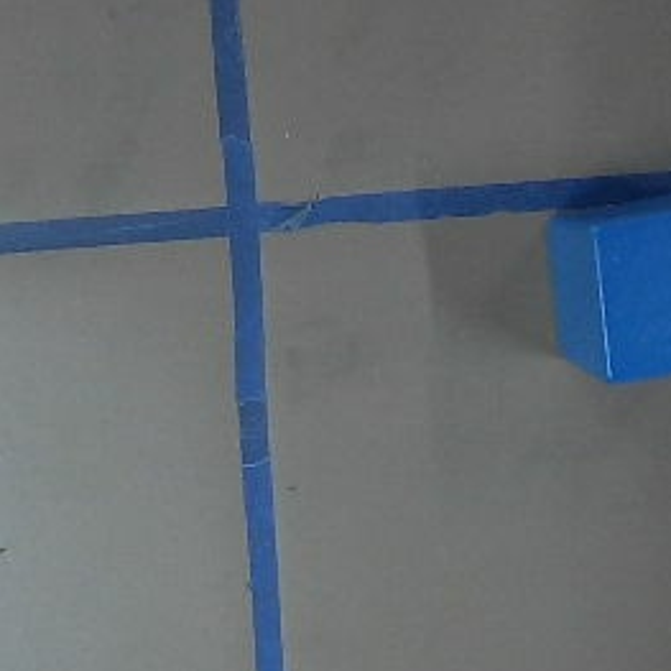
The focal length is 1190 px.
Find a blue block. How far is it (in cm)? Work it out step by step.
Pixel: (654, 279)
Edge pixels: (650, 199), (666, 374)
Size in pixels = √((666 - 650)² + (374 - 199)²) = 176 px
Physical size ≈ 5.3 cm
Distance from the camera = focal length · physical size / size in pixels = 1190 · 5.3 / 176 = 35.8 cm
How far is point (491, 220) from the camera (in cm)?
39.4
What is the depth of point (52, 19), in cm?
37.9
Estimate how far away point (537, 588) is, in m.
0.425
